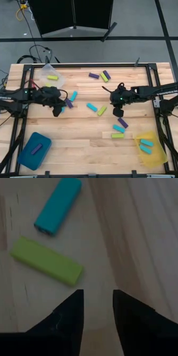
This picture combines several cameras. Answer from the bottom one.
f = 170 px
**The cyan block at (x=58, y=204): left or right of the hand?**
left

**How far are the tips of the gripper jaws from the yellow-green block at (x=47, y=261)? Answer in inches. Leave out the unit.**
3.4

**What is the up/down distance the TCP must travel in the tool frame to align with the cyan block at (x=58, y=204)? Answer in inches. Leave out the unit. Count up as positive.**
2.2

